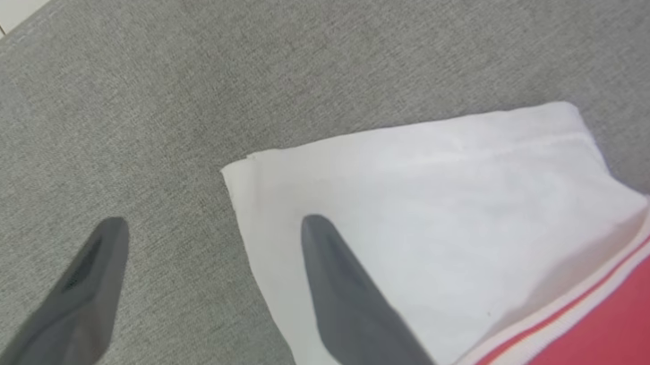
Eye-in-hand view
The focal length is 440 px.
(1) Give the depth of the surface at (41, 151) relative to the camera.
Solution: approx. 5.8 in
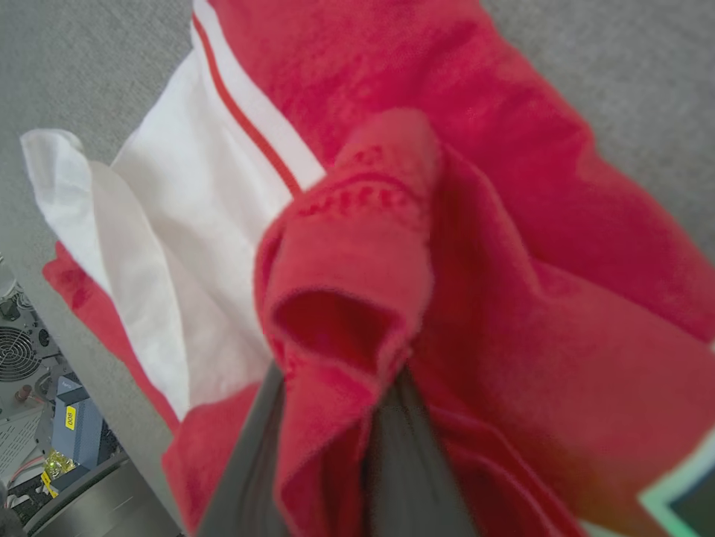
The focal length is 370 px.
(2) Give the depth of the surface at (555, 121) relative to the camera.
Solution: approx. 3.3 in
